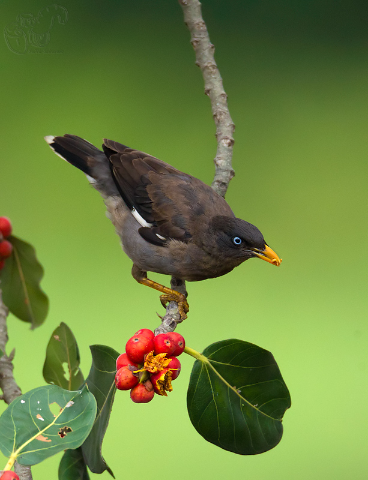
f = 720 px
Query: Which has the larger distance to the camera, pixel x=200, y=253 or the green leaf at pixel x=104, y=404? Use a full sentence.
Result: Of pixel x=200, y=253 and the green leaf at pixel x=104, y=404, the more distant from the viewpoint is pixel x=200, y=253.
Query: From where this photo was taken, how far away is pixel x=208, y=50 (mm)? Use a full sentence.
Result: From where the picture was taken, pixel x=208, y=50 is about 719 millimeters away.
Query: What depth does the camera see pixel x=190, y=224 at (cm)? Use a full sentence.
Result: The distance from the camera to pixel x=190, y=224 is 69.2 centimeters.
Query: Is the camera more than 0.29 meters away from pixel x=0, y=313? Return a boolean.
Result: true
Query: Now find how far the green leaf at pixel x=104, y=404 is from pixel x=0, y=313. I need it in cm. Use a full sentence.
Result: The actual distance between pixel x=0, y=313 and the green leaf at pixel x=104, y=404 is close to 13.2 centimeters.
